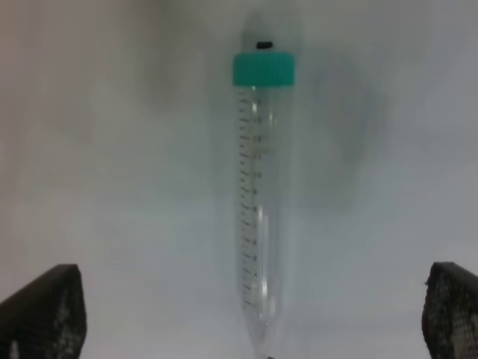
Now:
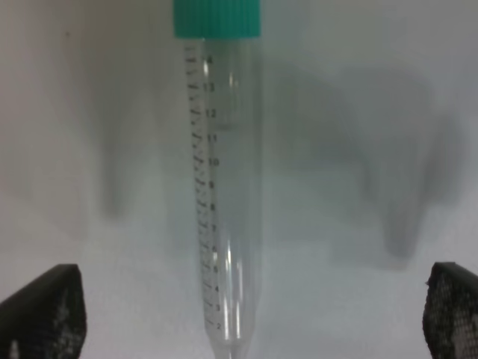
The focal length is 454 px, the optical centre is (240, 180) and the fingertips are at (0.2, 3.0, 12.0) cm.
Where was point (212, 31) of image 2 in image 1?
[261, 81]
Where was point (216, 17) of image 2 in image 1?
[267, 72]
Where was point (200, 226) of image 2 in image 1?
[243, 224]
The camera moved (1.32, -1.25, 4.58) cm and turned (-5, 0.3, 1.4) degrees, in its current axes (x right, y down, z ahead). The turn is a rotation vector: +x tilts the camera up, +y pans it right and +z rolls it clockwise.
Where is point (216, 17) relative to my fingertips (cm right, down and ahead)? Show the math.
Same point in image 1: (267, 72)
Lens distortion: small
With the camera's turn undone = (267, 72) rotated by (5, -0.3, -1.4) degrees = (262, 29)
Shift in x = 262 - 216 = 46 px
Pixels from centre = 262 - 240 = 22 px
Depth = (focal length * move right - pixels from centre * move ahead) / shift = (454 * 1.32 - 22 * 4.58) / 46 = (599.28 - 100.76) / 46 = 498.52 / 46 = 10.8 cm
Right of the camera = (x - centre x) * depth / focal length = (216 - 240) * 10.8 / 454 = -0.6 cm
Down from the camera = (y - centre y) * depth / focal length = (17 - 180) * 10.8 / 454 = -3.9 cm
Offset = (right, down, depth) - fingertips = (-0.6, -3.9, 10.8) - (0.2, 3.0, 12.0) = (-0.8, -6.9, -1.2) cm
If I closed now, would that point be between the fingertips? no
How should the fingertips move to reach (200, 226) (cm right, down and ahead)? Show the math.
Same point in image 1: (243, 224)
Lens distortion: small
With the camera's turn undone = (243, 224) rotated by (5, -0.3, -1.4) degrees = (241, 184)
Shift in y = 184 - 226 = -42 px
Pixels from centre = 184 - 180 = 4 px
Depth = (focal length * move down - pixels from centre * move ahead) / shift = (454 * (-1.25) - 4 * 4.58) / (-42) = (-567.5 - 18.32) / (-42) = -585.82 / (-42) = 13.9 cm
Right of the camera = (x - centre x) * depth / focal length = (200 - 240) * 13.9 / 454 = -1.2 cm
Down from the camera = (y - centre y) * depth / focal length = (226 - 180) * 13.9 / 454 = 1.4 cm
Offset = (right, down, depth) - fingertips = (-1.2, 1.4, 13.9) - (0.2, 3.0, 12.0) = (-1.4, -1.6, 1.9) cm
If I closed now, would that point be between the fingertips? no
